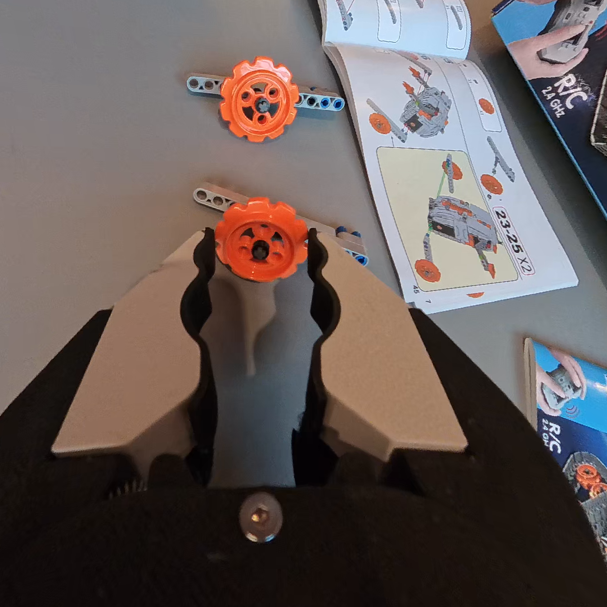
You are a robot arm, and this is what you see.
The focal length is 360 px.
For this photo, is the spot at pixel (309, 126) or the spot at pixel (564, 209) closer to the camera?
spot at pixel (309, 126)

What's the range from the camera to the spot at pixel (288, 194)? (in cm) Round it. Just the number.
19

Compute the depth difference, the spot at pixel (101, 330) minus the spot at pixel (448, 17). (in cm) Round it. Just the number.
-17

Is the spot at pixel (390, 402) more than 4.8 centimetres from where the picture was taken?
yes

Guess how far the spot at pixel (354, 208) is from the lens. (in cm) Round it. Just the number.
20

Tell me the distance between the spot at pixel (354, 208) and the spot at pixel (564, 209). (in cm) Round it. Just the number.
16

